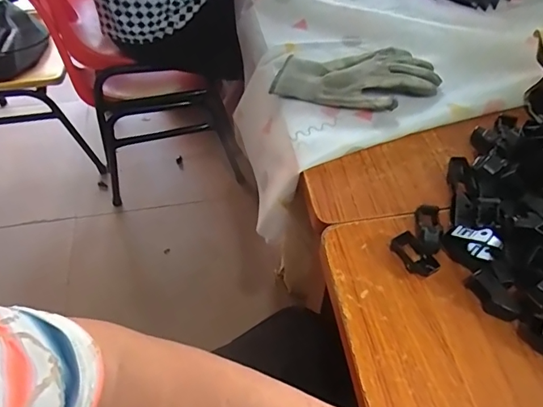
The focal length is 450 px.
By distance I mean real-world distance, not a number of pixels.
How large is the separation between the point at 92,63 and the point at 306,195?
704 millimetres

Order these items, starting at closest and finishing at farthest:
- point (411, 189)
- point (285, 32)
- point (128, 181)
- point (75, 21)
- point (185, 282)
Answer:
point (411, 189) < point (285, 32) < point (75, 21) < point (185, 282) < point (128, 181)

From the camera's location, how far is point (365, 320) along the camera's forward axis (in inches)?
16.44

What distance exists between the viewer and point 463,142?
558 mm

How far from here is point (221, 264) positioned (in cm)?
111.1

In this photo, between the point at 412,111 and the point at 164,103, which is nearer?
the point at 412,111

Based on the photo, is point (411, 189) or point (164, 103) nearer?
point (411, 189)

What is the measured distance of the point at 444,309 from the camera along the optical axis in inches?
16.72

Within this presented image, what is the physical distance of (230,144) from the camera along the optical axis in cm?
115.8

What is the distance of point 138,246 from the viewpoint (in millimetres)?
1171

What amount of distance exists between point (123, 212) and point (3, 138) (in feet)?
1.146

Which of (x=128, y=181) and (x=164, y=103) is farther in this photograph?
(x=128, y=181)

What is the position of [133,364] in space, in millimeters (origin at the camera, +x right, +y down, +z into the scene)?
(-93, 108, 303)

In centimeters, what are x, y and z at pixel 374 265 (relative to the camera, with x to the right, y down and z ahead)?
(10.3, 6.2, 45.2)

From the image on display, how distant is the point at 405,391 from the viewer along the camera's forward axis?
0.381 meters

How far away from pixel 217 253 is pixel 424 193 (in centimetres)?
70.4

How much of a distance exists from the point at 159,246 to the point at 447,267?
85.3 cm

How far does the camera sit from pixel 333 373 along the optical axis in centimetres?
51.6

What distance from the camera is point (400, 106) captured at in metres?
0.566

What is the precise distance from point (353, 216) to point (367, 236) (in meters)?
0.027

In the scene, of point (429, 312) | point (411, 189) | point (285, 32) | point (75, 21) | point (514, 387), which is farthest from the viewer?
point (75, 21)

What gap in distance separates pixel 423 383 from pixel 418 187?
0.216 m

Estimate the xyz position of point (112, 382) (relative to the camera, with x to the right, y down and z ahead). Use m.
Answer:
(-0.102, 0.116, 0.292)
